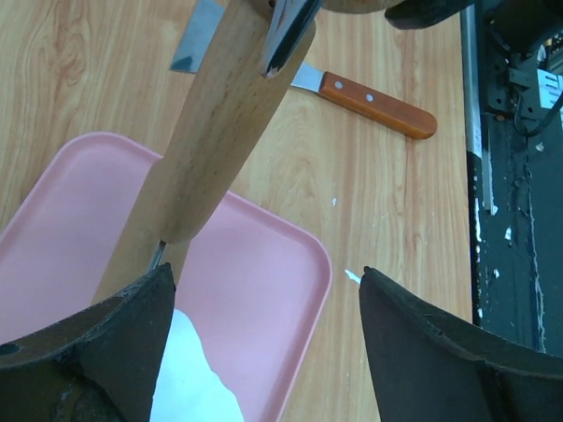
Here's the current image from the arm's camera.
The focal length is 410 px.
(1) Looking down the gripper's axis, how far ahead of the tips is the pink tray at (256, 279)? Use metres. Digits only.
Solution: 0.083
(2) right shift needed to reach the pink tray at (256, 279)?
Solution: no
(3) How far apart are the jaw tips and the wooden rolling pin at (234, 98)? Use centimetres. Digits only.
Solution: 6.4
